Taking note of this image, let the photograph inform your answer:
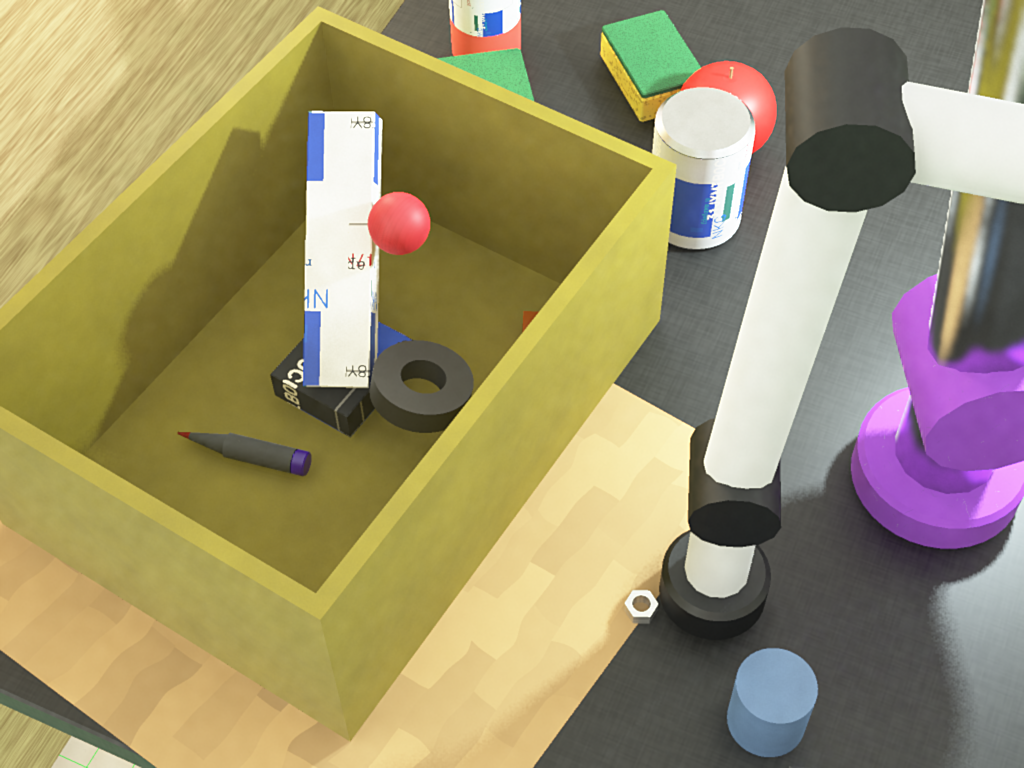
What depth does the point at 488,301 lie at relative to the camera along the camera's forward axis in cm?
117.9

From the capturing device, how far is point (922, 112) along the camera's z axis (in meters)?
0.65

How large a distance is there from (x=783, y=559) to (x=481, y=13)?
528mm

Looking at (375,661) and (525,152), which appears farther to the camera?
(525,152)

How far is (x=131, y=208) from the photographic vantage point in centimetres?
101.9

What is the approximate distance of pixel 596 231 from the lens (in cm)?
111.5

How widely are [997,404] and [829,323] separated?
9.99 inches

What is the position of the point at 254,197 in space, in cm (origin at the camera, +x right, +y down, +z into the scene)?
(-19.2, -13.9, 114.7)

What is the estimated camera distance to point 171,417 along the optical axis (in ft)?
3.67

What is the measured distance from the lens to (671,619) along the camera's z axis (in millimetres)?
1019

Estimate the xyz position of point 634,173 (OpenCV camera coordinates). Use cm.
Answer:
(8.3, -14.3, 104.4)

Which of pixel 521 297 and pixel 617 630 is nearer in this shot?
pixel 617 630

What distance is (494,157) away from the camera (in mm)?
1120

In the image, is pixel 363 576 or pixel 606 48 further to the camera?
pixel 606 48

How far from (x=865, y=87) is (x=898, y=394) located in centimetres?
47.6

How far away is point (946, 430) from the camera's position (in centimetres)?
94.5

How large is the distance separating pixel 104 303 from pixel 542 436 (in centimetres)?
31.0
